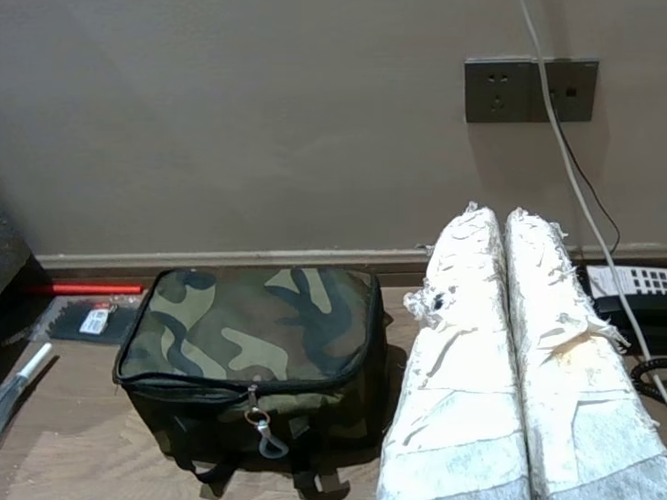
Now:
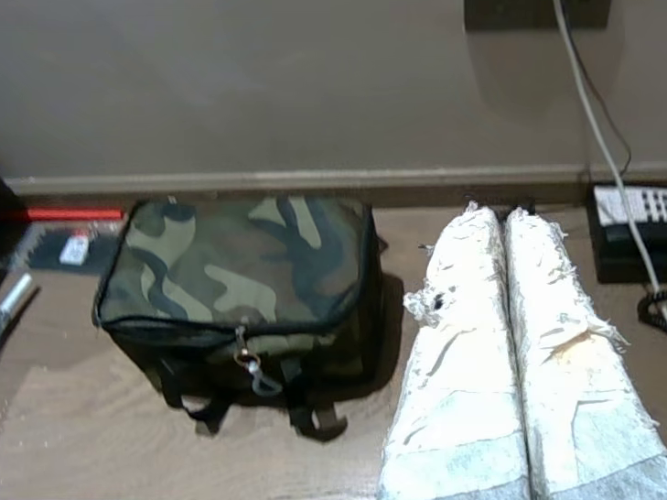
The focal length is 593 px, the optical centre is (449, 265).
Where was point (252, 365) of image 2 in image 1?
[261, 424]
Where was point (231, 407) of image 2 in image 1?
[237, 472]
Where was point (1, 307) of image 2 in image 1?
[20, 373]
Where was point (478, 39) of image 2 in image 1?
[478, 130]
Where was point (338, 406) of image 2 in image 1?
[341, 471]
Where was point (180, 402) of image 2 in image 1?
[189, 462]
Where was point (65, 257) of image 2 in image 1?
[84, 328]
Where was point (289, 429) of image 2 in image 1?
[292, 492]
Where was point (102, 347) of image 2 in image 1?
[114, 412]
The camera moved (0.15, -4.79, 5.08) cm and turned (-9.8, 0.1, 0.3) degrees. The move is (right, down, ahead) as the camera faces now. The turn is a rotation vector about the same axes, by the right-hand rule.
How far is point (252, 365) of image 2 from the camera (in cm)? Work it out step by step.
In image 1: (261, 424)
Lens distortion: small
Corrected for the turn = (261, 424) rotated by (9.8, -0.1, -0.3) degrees = (266, 320)
Parallax in y = 320 − 365 = -45 px
Pixels from centre = 320 − 265 = 55 px
Depth = (focal length × move down − pixels from centre × move ahead) / parallax = (593 × (-4.79) − 55 × 5.08) / (-45) = (-2840.47 − 279.4) / (-45) = -3119.87 / (-45) = 69.3 cm
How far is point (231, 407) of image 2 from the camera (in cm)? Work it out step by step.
In image 1: (237, 472)
Lens distortion: small
Corrected for the turn = (237, 472) rotated by (9.8, -0.1, -0.3) degrees = (246, 365)
Parallax in y = 365 − 407 = -42 px
Pixels from centre = 365 − 265 = 100 px
Depth = (focal length × move down − pixels from centre × move ahead) / parallax = (593 × (-4.79) − 100 × 5.08) / (-42) = (-2840.47 − 508) / (-42) = -3348.47 / (-42) = 79.7 cm
